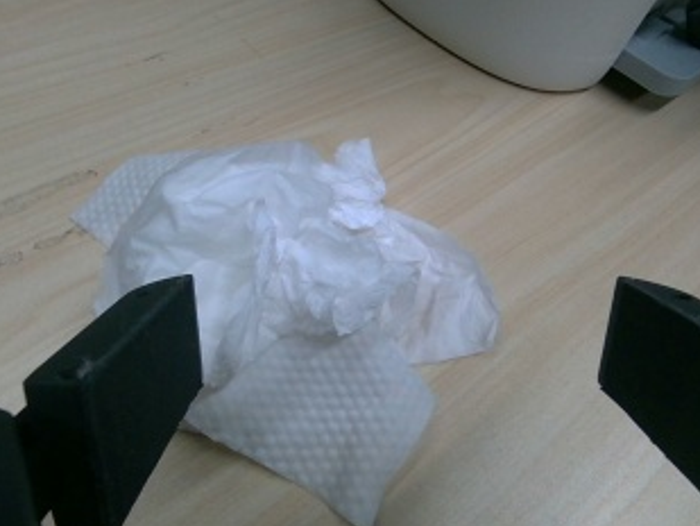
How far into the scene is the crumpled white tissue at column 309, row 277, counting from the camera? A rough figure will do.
14 cm

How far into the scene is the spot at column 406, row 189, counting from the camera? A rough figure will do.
21 cm

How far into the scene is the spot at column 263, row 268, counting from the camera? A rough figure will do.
14 cm

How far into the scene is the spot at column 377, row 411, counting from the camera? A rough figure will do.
15 cm

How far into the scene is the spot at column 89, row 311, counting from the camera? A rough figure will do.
16 cm

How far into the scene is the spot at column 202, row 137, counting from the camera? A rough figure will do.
21 cm

